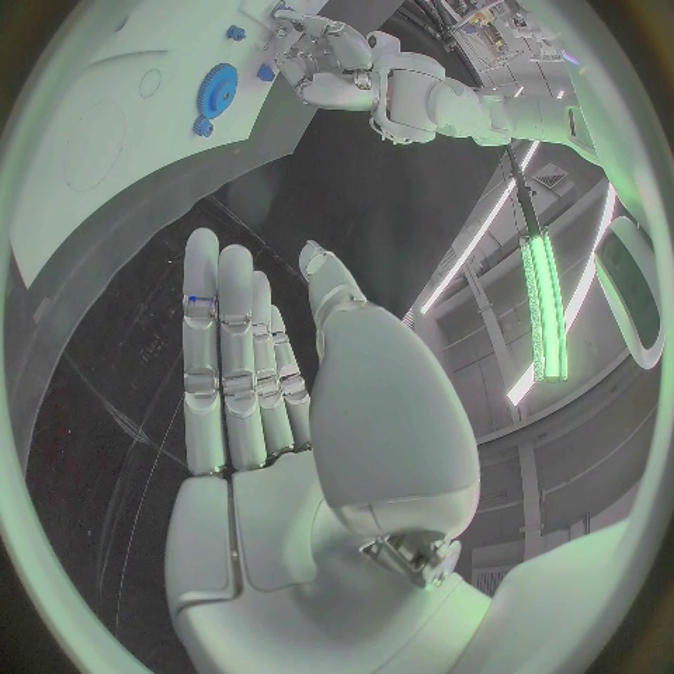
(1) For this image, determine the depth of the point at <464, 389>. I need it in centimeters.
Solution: 215.0 cm.
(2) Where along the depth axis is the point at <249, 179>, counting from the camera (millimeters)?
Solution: 769 mm.
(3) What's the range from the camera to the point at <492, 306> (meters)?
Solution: 1.952 m.
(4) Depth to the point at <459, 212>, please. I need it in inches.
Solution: 42.6 in.
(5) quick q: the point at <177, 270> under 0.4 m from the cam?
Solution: No.
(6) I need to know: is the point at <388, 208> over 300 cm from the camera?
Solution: No.
